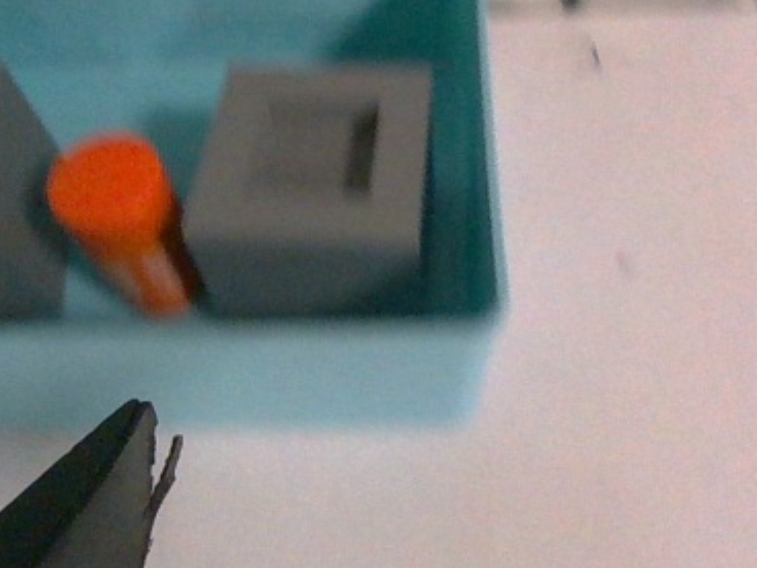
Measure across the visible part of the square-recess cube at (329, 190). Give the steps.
Physical span ≈ 8.8 cm
Endpoints: (192, 190), (422, 190)
Span in the image = 422 - 192 = 230 px
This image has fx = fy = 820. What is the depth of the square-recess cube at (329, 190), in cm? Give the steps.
Depth = focal length * physical span / span in the image = 820 * 8.8 / 230 = 31.4 cm
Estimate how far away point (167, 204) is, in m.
0.33
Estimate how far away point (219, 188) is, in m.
0.31
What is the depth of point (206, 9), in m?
0.45
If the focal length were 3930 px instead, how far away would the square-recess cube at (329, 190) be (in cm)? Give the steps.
Depth = focal length * physical span / span in the image = 3930 * 8.8 / 230 = 150.4 cm
